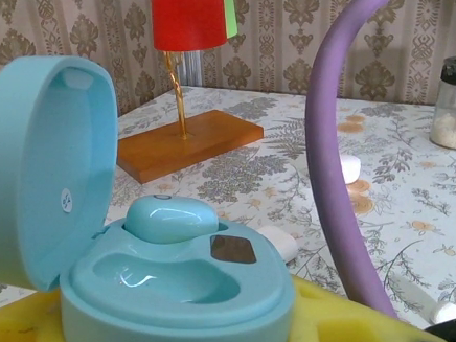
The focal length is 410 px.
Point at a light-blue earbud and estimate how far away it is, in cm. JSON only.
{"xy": [160, 219], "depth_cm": 8.4}
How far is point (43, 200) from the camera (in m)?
0.073
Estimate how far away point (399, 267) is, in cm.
34.7
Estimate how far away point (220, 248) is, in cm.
7.7
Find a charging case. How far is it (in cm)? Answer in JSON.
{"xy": [181, 320], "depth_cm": 5.2}
